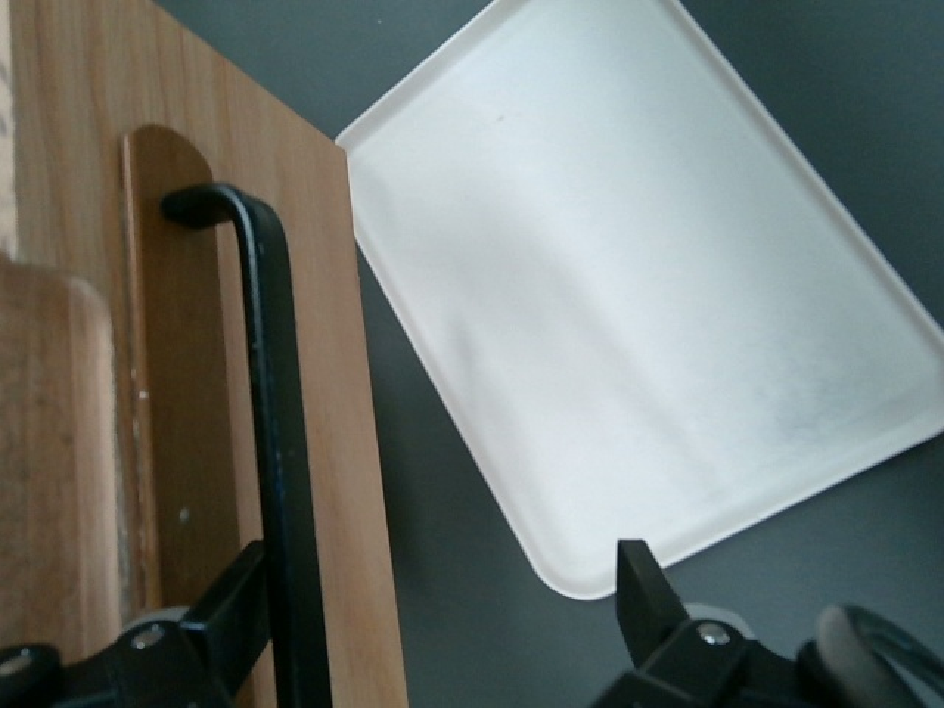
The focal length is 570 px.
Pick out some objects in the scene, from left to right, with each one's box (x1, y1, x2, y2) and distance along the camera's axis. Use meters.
- wooden cabinet: [0, 0, 406, 707]; 0.147 m
- white plastic tray: [338, 0, 944, 599]; 0.361 m

